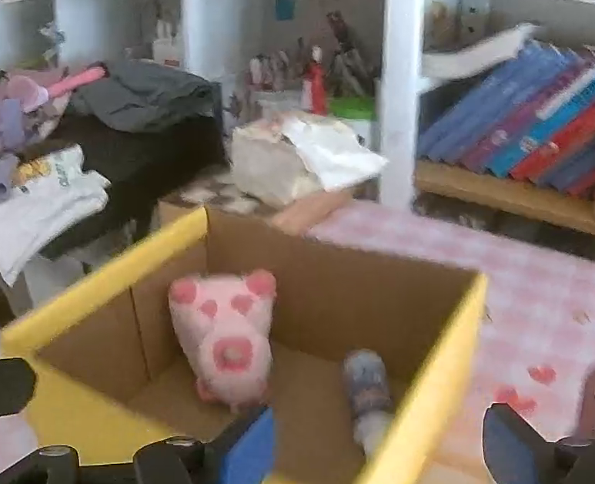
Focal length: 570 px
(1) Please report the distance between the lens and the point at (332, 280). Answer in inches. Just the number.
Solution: 16.9
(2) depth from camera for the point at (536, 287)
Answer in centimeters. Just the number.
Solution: 56.3
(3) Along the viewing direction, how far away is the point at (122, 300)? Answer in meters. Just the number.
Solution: 0.402
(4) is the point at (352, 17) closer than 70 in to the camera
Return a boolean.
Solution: True
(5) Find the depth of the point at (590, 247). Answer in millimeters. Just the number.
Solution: 658
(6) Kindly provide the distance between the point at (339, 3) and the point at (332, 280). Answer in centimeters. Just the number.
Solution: 72.1
